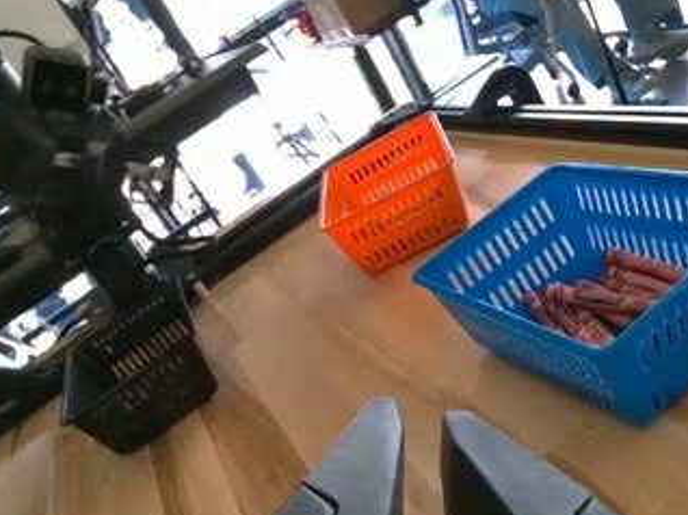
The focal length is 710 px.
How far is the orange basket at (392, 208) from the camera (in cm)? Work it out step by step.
Actual size: about 10.3 cm
Edges: (326, 231), (453, 167)
Size in pixels = sqrt((453 - 326)^2 + (231 - 167)^2) = 142 px
Depth = focal length * actual size / size in pixels = 710 * 10.3 / 142 = 51.5 cm
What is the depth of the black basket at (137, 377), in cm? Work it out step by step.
Actual size: about 10.4 cm
Edges: (71, 425), (194, 333)
Size in pixels = sqrt((194 - 71)^2 + (425 - 333)^2) = 154 px
Depth = focal length * actual size / size in pixels = 710 * 10.4 / 154 = 47.9 cm
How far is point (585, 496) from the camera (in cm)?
7.6
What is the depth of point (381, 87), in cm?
269.8
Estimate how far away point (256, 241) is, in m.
0.749
